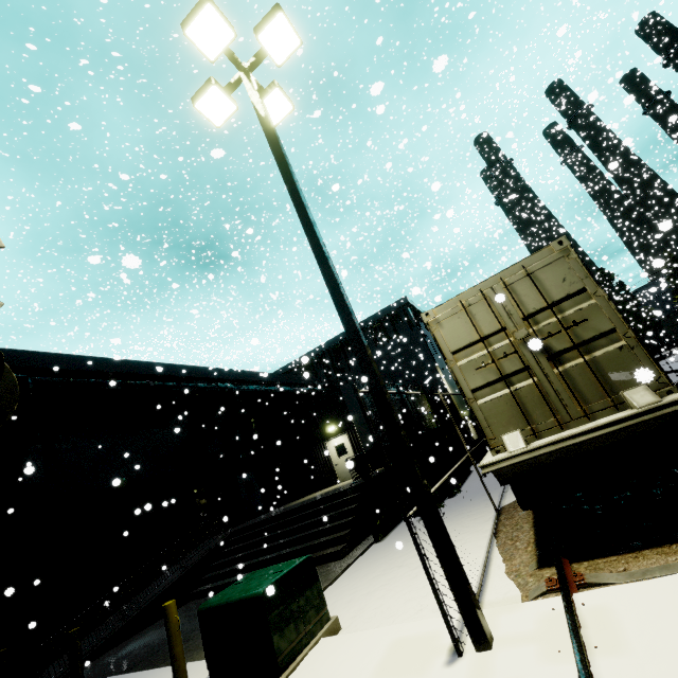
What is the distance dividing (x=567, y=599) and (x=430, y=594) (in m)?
2.58

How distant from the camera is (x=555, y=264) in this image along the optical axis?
5.39m

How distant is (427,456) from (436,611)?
40.0 ft

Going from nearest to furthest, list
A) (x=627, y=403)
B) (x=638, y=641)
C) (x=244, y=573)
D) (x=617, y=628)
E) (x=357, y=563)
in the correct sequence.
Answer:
(x=638, y=641)
(x=617, y=628)
(x=627, y=403)
(x=357, y=563)
(x=244, y=573)

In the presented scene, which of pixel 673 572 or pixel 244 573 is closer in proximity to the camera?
pixel 673 572

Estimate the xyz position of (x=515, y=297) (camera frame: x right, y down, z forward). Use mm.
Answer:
(2915, -691, 5602)

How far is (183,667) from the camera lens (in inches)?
211

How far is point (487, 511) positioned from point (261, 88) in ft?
37.2

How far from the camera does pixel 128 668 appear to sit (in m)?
7.35

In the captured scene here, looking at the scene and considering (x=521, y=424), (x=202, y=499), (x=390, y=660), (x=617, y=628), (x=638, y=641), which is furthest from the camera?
(x=202, y=499)

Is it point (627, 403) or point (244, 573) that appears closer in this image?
point (627, 403)

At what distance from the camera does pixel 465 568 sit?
5.93 m

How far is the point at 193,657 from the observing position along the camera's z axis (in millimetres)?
6551

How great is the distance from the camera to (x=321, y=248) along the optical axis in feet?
16.9

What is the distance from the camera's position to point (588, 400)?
4.94 m

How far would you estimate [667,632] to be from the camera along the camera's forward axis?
9.12ft

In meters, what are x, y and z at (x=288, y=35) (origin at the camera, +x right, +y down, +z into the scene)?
(-0.95, -5.76, 6.43)

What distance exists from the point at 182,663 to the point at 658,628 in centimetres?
635

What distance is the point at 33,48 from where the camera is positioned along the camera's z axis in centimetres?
692

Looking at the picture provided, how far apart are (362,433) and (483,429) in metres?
14.1

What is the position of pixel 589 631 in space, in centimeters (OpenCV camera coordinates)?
(230, 269, 311)

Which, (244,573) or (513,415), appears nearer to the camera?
(513,415)

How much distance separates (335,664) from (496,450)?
11.8ft
